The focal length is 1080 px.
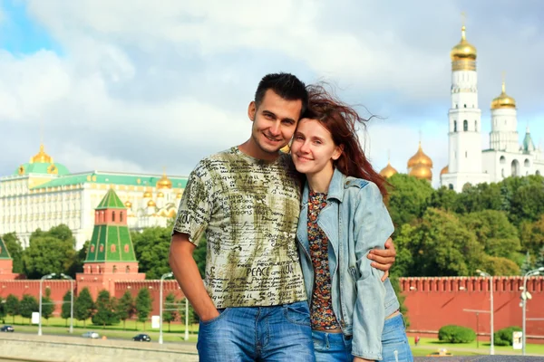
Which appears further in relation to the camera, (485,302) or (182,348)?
(485,302)

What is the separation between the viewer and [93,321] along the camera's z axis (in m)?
49.9

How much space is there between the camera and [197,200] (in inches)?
172

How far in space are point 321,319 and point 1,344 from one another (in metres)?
34.6

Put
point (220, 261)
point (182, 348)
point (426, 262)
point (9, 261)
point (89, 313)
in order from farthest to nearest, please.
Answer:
point (9, 261)
point (89, 313)
point (426, 262)
point (182, 348)
point (220, 261)

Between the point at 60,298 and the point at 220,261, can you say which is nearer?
the point at 220,261

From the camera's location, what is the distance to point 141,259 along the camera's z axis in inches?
2370

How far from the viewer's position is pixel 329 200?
14.7 feet

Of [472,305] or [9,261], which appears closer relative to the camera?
[472,305]

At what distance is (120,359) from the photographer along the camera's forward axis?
102 ft

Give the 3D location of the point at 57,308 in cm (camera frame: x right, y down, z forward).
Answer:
(-1120, 665, 5653)

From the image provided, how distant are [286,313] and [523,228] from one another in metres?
46.8

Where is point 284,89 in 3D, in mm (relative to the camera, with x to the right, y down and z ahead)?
(50, -380, 4465)

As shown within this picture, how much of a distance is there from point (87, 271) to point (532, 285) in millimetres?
28087

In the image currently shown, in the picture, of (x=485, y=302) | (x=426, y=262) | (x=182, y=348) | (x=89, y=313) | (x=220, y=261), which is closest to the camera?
(x=220, y=261)

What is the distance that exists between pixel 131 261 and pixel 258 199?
52.4m

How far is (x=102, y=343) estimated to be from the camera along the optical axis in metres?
32.7

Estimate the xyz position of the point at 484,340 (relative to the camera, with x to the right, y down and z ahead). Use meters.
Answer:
(6.73, 5.07, 34.28)

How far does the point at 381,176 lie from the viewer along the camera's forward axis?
4773mm

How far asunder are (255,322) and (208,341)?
0.20 meters

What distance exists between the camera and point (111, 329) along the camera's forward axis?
4684 cm

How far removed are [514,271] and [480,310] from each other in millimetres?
5564

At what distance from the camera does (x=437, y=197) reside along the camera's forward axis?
2240 inches
